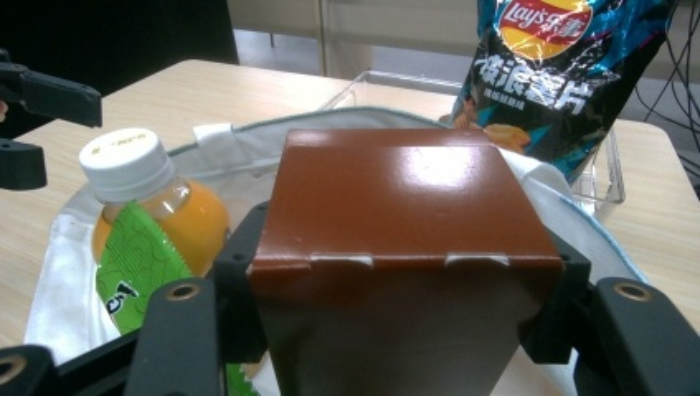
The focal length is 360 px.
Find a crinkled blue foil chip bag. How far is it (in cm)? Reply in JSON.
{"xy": [567, 51], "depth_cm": 26.2}
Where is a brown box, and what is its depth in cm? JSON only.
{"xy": [406, 268], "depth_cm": 6.4}
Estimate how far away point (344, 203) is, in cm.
7.6
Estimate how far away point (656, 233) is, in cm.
32.2
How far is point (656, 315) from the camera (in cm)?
6.1
